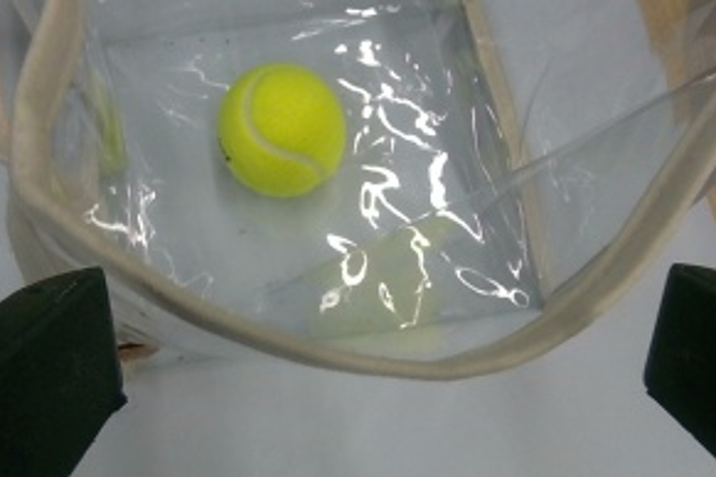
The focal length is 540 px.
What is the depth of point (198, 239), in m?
0.305
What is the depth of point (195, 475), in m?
0.283
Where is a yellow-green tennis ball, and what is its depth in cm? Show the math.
Position in the image: (281, 116)
Endpoints: (281, 65), (281, 195)
Span in pixels = 195 − 65 = 130 px
Real span ≈ 6.3 cm
Distance from the camera = focal length × real span ÷ span in pixels = 540 × 6.3 ÷ 130 = 26.2 cm
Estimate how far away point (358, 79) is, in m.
0.329
